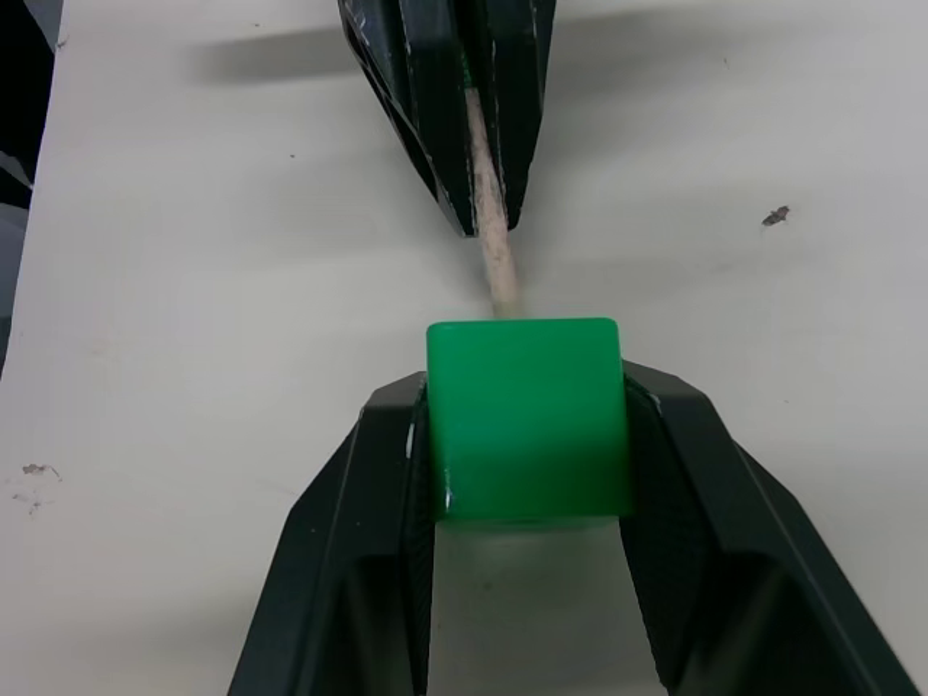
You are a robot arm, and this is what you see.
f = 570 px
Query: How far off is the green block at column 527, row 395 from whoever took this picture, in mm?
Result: 78 millimeters.
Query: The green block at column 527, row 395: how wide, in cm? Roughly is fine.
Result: 3 centimeters.
